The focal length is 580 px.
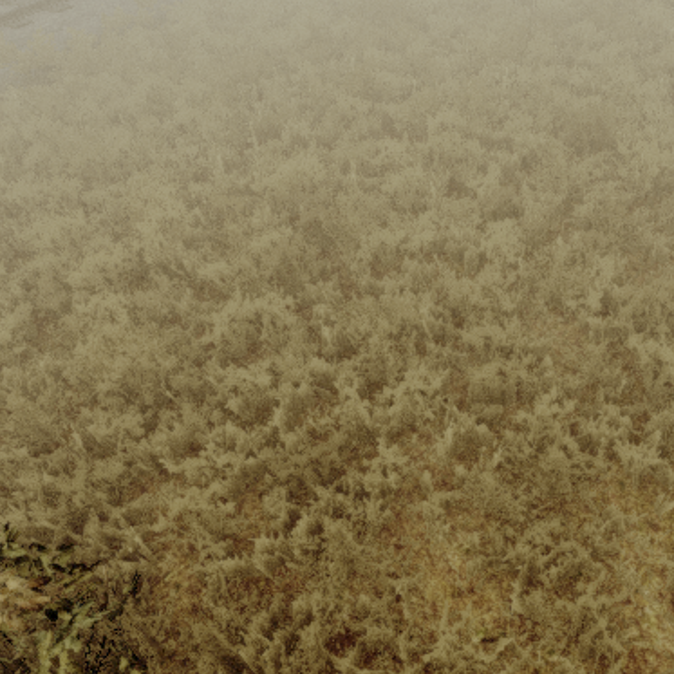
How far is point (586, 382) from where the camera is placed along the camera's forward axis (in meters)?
4.91

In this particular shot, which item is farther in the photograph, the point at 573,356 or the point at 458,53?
the point at 458,53

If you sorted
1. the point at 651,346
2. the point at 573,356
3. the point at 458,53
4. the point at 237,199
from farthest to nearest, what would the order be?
the point at 458,53 → the point at 237,199 → the point at 573,356 → the point at 651,346

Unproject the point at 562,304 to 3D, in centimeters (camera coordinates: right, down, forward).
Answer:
(230, -33, 560)

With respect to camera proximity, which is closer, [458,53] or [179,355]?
[179,355]

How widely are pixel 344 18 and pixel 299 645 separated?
35.7ft

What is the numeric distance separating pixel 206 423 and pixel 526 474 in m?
2.83

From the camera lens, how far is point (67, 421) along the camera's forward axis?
5824 millimetres

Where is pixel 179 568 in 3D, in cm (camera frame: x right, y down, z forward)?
(-118, 179, 466)

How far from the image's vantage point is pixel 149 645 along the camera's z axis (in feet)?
13.4

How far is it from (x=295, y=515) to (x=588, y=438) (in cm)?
247

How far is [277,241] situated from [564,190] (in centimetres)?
348

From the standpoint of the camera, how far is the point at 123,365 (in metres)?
5.48

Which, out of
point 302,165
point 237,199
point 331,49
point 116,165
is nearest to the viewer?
point 302,165

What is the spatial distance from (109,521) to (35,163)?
707 cm

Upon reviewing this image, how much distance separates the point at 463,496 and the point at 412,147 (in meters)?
5.35

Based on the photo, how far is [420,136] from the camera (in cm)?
878

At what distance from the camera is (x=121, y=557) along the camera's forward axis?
4.64 meters

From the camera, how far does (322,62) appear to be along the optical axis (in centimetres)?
1091

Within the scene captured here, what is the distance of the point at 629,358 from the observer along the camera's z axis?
5171 millimetres

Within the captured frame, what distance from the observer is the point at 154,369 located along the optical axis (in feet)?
18.2

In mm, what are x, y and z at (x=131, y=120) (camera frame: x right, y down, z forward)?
(-3392, -3660, 10388)

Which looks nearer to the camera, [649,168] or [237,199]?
[649,168]
